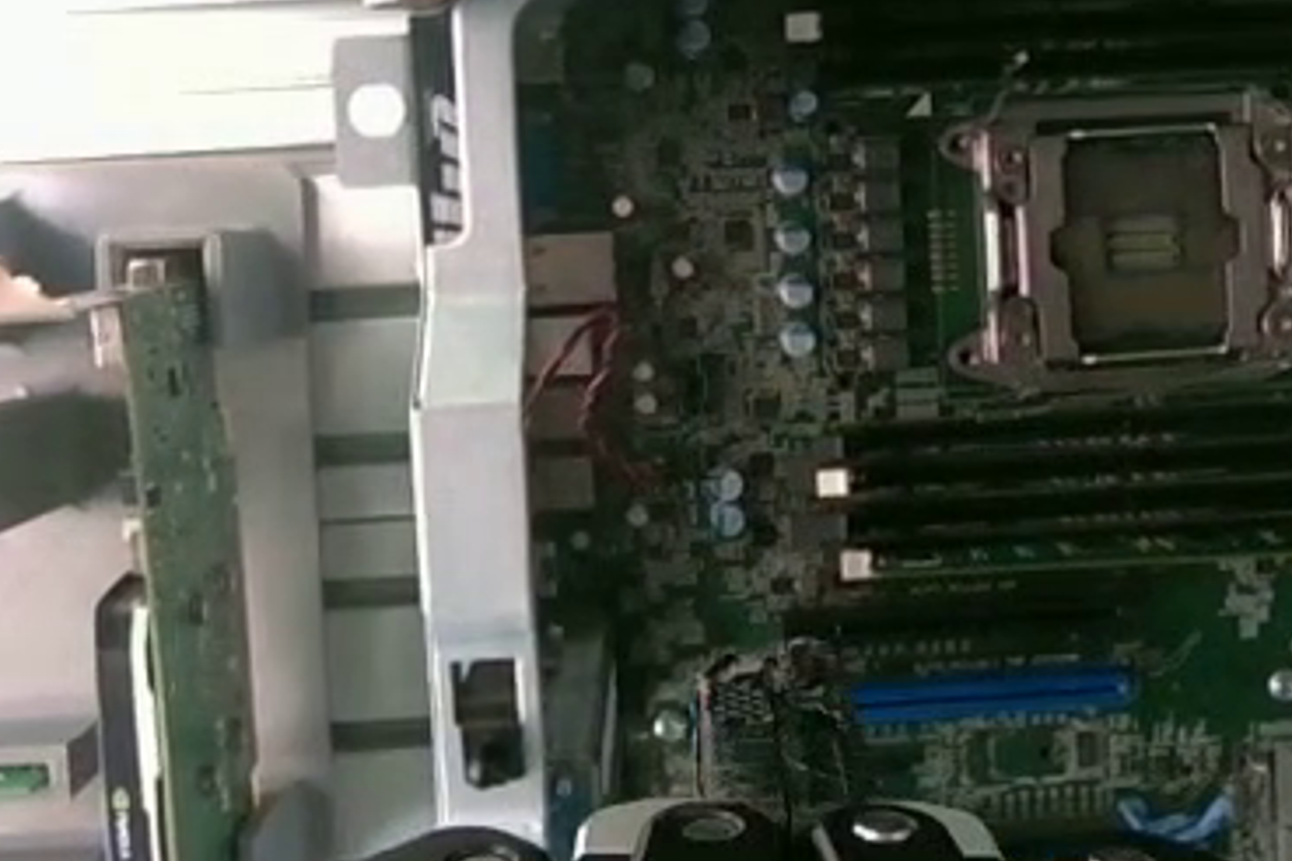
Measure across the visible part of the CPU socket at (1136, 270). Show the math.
Actual span ≈ 7.5 cm
Opposite edges: (1131, 99), (1140, 386)
Apparent span = sqrt((1140 - 1131)^2 + (386 - 99)^2) = 287 px
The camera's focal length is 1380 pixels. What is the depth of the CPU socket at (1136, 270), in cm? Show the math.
Distance from the camera = focal length * actual span / apparent span = 1380 * 7.5 / 287 = 36.1 cm
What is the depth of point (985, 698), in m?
0.36
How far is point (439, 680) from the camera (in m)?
0.21
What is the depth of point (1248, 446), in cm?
36.1
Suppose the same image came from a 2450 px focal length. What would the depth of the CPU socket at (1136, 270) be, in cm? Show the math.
Distance from the camera = focal length * actual span / apparent span = 2450 * 7.5 / 287 = 64.0 cm
